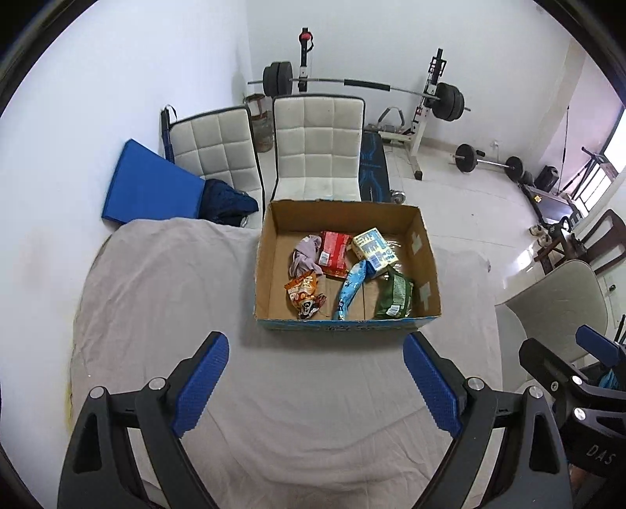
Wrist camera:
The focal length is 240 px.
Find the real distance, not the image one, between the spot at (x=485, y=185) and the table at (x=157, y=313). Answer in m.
Approx. 2.500 metres.
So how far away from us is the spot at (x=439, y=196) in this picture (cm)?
Approx. 159.7 centimetres.
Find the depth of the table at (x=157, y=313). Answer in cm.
Approx. 50.0 centimetres.
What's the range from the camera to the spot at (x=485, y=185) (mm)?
Approx. 1730 millimetres.
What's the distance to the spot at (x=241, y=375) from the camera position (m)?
Approx. 0.429 metres.
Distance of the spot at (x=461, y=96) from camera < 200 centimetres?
Yes.
